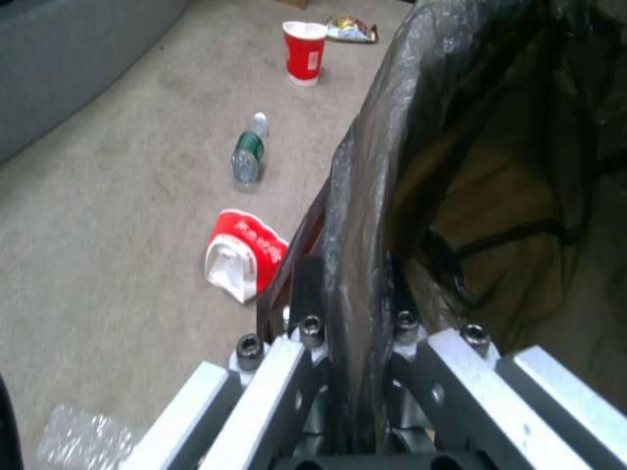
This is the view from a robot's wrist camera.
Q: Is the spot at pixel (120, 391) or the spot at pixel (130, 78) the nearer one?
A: The spot at pixel (120, 391)
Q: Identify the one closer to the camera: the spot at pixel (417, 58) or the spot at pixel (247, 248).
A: The spot at pixel (417, 58)
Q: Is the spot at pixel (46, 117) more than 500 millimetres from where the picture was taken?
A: Yes
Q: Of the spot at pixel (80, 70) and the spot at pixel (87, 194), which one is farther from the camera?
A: The spot at pixel (80, 70)
